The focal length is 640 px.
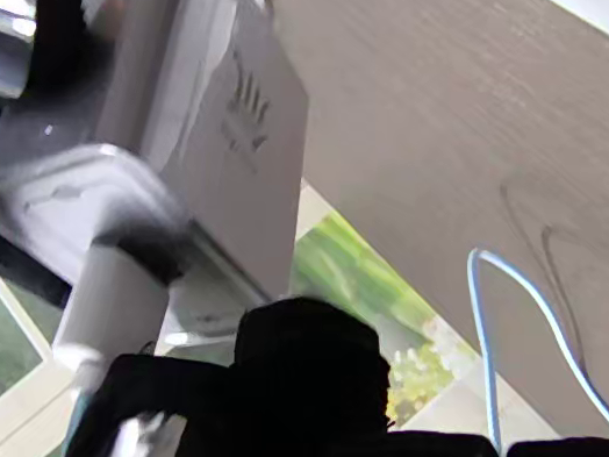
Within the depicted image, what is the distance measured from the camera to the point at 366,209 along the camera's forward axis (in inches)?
18.34

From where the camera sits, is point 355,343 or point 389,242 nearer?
point 355,343

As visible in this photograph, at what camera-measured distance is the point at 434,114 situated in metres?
0.281

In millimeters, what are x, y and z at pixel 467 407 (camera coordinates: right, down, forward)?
(120, 132, 460)

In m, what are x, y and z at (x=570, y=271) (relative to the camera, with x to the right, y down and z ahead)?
(0.110, 0.018, 0.267)

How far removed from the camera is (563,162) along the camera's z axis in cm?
22.2

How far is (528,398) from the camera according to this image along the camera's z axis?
0.434m

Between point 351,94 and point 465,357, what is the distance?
23.4 centimetres

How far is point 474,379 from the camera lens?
0.468 metres

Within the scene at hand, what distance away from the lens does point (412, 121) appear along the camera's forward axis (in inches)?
11.99

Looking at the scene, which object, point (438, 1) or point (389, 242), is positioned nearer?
point (438, 1)

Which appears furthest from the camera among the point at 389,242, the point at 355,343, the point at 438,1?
the point at 389,242

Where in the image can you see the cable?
(578, 376)

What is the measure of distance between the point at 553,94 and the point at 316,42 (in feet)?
0.532

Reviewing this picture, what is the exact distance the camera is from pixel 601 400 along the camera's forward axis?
0.323m

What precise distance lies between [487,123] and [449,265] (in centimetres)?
15.6

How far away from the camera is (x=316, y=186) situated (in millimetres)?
551

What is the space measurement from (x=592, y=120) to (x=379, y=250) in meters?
0.320
